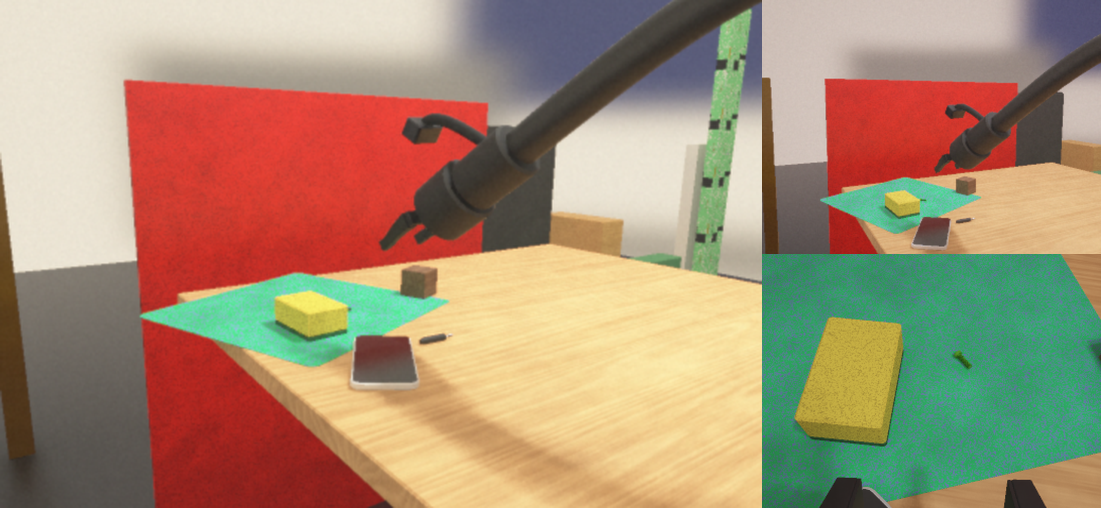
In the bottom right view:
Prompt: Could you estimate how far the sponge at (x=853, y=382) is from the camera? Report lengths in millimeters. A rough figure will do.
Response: 254mm.

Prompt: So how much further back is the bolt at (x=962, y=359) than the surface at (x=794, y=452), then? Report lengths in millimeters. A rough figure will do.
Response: 41mm.

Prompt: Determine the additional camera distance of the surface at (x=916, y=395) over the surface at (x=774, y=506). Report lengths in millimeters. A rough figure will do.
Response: 48mm.

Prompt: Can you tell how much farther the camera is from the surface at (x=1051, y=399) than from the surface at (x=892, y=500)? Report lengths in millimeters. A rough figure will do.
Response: 45mm.

